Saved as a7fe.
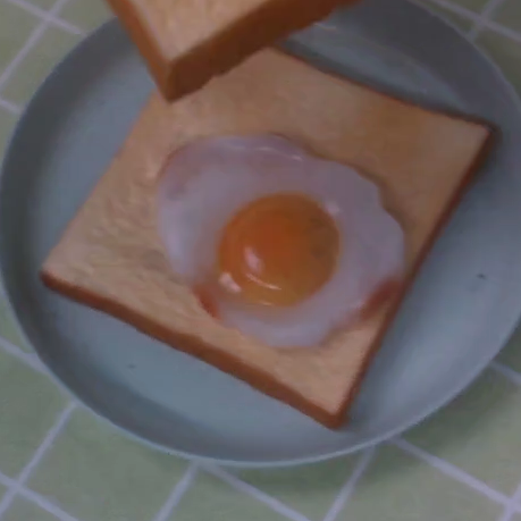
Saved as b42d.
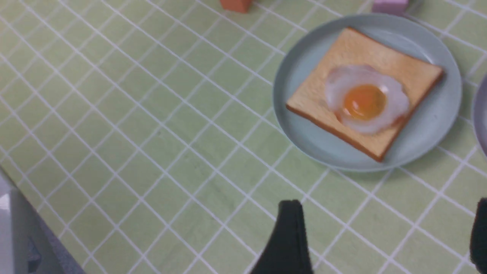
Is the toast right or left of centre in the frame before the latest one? right
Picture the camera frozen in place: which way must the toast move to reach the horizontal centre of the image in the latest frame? left
